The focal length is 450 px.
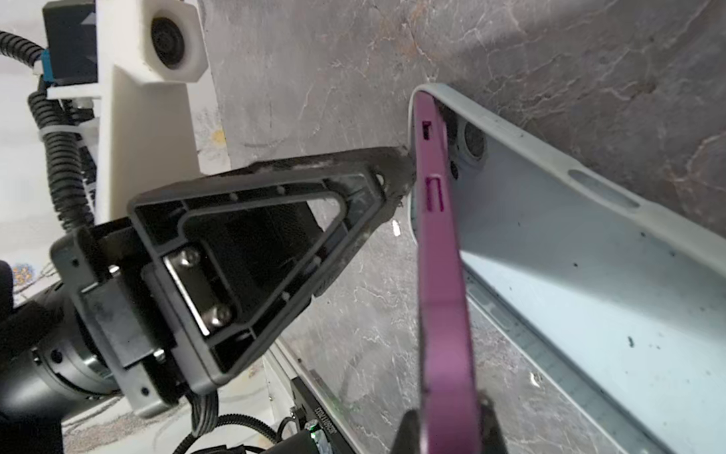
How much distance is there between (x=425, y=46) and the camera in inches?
7.24

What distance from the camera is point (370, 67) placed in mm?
232

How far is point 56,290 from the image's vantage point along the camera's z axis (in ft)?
0.726

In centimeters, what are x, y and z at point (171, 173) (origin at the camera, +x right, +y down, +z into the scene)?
(-8.0, -2.3, 21.3)

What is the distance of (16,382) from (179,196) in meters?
0.126

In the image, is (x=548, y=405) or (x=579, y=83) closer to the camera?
(x=579, y=83)

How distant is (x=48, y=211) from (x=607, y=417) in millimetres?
680

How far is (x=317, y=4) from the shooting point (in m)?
0.272

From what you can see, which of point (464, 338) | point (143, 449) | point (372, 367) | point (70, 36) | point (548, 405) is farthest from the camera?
point (143, 449)

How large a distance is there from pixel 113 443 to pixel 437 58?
2.406ft

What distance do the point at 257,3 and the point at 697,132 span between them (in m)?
0.364

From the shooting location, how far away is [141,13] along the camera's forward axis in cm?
18.2

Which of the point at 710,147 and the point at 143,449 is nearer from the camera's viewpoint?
the point at 710,147

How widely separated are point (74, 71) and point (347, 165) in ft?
0.388

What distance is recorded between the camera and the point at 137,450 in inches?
29.03

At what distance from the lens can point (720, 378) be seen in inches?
3.95

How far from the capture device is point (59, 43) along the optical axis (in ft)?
0.640

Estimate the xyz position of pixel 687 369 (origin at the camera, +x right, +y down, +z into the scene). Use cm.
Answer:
(8.5, 3.5, 10.7)

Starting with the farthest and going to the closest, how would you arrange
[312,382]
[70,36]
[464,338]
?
[312,382] > [70,36] > [464,338]

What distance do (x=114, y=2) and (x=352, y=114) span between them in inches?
4.76

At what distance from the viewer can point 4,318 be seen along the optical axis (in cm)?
21.4

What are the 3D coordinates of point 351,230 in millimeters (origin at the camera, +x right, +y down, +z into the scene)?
(-2, 1, 161)
